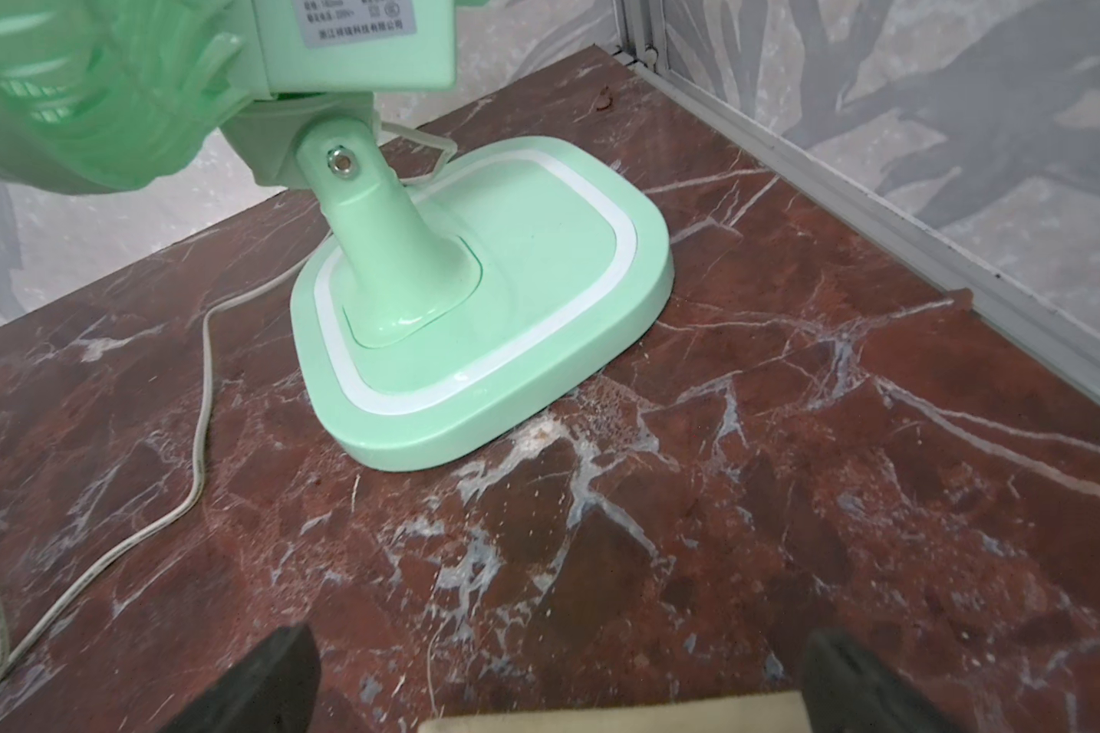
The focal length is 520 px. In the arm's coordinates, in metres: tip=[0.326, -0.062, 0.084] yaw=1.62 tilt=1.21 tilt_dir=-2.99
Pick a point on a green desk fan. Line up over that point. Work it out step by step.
Green desk fan: pixel (75, 10)
Spot straight below the gripper: (623, 721)
Error right in the image ≈ -0.075 m
Error up in the image ≈ 0.089 m
Image right, in the arm's axes = (cos(yaw), sin(yaw)) = (cos(1.62), sin(1.62)) = (-0.049, 0.999)
Image up, in the arm's axes = (-sin(yaw), cos(yaw)) = (-0.999, -0.049)
Move = error right * image right + error up * image up = -0.075 * (-0.049, 0.999) + 0.089 * (-0.999, -0.049) = (-0.085, -0.079) m
Target = tip + move = (0.326, -0.062) + (-0.085, -0.079) = (0.241, -0.141) m
Distance to move = sqrt((-0.085)^2 + (-0.079)^2) = 0.116 m
Already lined up (within 0.02 m)? 0.116 >= 0.02, so no
